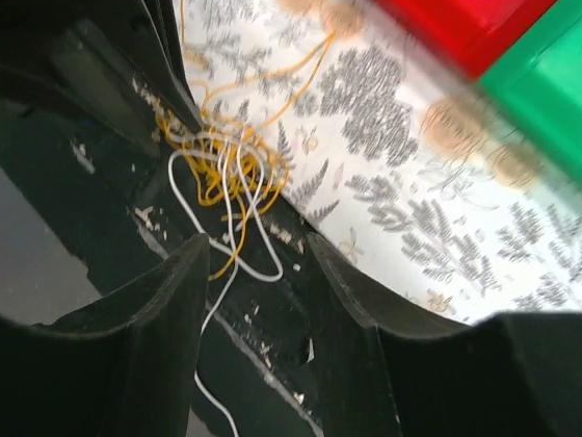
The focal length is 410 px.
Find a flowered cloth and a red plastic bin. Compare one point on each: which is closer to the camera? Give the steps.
Flowered cloth: pixel (437, 198), depth ≈ 25.4 cm
Red plastic bin: pixel (466, 23), depth ≈ 22.4 cm
Depths: 22.4 < 25.4
Answer: red plastic bin
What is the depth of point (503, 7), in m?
0.259
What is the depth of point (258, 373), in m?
0.264
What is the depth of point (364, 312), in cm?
7.9
